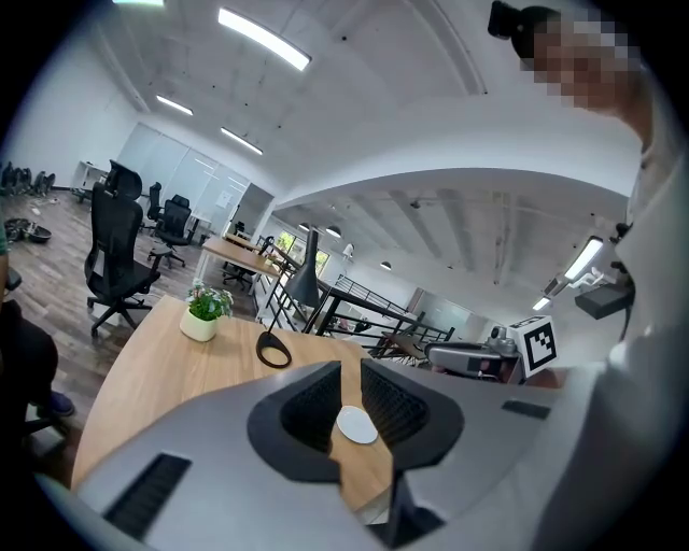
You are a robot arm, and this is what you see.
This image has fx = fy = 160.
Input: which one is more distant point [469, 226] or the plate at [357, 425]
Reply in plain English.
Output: It's point [469, 226].
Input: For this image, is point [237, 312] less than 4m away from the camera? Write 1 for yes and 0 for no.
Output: 1
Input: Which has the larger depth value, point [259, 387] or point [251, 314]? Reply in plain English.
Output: I think point [251, 314].
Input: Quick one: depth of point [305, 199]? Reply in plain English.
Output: Maybe 3.19m.
